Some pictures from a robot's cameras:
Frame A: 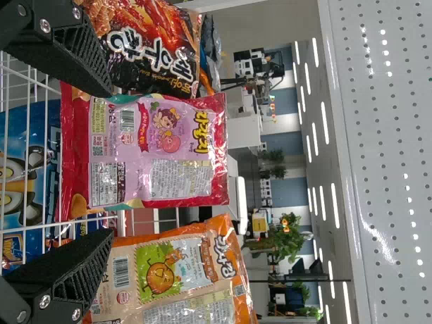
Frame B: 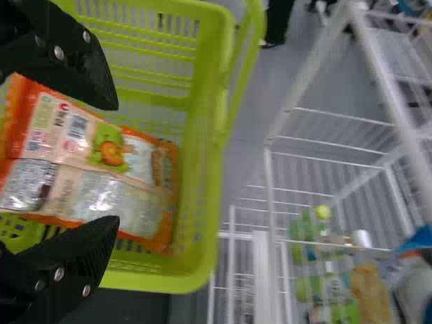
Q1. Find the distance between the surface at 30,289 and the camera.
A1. 9.4 centimetres.

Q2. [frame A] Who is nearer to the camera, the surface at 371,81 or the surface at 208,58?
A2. The surface at 371,81.

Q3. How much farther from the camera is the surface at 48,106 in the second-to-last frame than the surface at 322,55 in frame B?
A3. 8.2 centimetres.

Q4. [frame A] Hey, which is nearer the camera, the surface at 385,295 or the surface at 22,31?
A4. The surface at 22,31.

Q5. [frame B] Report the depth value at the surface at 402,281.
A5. 32.1 centimetres.

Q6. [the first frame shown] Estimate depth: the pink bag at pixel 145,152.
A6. 36.3 centimetres.

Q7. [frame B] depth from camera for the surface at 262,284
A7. 63.2 centimetres.

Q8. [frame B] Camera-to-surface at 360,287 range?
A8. 37.4 centimetres.

